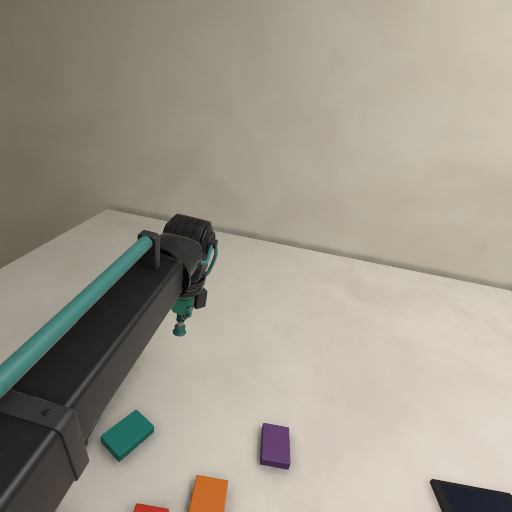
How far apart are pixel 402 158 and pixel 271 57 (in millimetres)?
719

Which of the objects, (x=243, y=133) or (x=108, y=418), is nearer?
(x=108, y=418)

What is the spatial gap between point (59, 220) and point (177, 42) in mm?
1058

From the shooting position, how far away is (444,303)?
1326mm

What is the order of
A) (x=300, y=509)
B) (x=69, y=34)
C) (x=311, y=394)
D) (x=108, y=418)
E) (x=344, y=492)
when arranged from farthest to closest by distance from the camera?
(x=69, y=34) > (x=311, y=394) > (x=108, y=418) > (x=344, y=492) > (x=300, y=509)

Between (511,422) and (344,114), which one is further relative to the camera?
(344,114)

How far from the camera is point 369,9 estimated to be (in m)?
1.19

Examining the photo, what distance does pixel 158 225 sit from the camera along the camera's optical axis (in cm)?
149.6

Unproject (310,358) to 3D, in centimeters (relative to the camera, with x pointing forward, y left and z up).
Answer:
(86.0, -15.1, -28.4)

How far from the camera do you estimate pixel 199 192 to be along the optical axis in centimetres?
152.7

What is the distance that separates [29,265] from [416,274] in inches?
64.58

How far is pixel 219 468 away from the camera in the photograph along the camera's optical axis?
0.56 m

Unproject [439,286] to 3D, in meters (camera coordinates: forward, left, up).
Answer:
(1.480, -0.877, -0.146)

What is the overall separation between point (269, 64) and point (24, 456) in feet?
4.73

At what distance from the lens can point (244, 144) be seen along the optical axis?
1.42 m

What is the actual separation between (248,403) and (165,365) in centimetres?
21.7

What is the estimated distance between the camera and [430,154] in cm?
139.0

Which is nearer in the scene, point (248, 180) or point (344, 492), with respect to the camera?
point (344, 492)

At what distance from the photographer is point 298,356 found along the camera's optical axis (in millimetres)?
858

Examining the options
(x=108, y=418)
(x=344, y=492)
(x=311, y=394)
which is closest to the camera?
(x=344, y=492)

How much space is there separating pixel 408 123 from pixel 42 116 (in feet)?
5.40

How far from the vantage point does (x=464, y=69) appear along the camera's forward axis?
125.0 cm

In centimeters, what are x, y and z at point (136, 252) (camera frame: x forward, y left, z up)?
(32.0, 12.3, 0.4)
